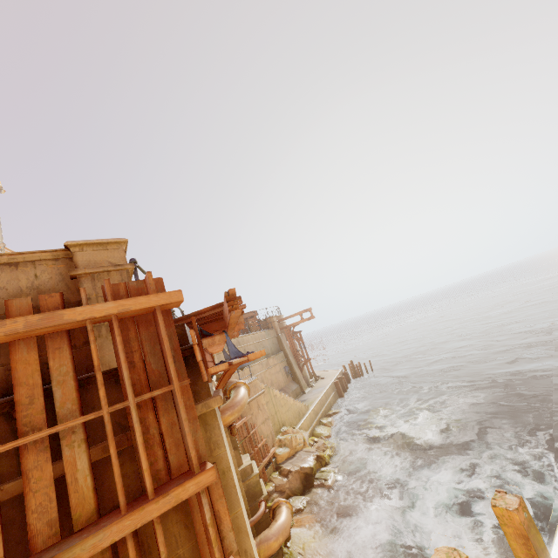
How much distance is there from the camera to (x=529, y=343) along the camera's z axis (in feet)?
80.0

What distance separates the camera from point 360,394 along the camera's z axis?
1045 inches

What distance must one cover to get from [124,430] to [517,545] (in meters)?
6.20

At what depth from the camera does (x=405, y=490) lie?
10.6 meters

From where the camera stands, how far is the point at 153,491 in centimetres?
251

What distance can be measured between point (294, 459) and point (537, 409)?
1216 centimetres

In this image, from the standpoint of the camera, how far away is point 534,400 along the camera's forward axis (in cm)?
1459

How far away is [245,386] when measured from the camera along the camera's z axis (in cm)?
878

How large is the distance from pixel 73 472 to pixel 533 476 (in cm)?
1324

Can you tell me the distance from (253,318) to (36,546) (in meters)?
22.2

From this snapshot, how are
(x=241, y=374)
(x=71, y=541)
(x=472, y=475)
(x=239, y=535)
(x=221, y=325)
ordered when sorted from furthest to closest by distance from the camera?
(x=241, y=374) > (x=472, y=475) > (x=221, y=325) > (x=239, y=535) > (x=71, y=541)

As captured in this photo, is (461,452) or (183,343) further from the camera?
(461,452)

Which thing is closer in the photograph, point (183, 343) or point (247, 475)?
point (183, 343)

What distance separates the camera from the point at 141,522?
236cm

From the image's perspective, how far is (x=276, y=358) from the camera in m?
22.7

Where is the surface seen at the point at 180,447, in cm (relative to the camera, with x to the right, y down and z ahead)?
(-104, 177, 293)

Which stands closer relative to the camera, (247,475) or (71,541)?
(71,541)

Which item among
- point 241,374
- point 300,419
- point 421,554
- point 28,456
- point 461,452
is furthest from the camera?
point 241,374

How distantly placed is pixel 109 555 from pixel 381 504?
10768mm

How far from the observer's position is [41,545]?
223cm

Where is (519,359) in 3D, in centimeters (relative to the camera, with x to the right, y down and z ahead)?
(1829, 614, 2125)

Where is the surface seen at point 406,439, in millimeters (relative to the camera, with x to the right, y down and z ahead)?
(6313, 7950, 13789)

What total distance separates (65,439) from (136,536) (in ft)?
3.56
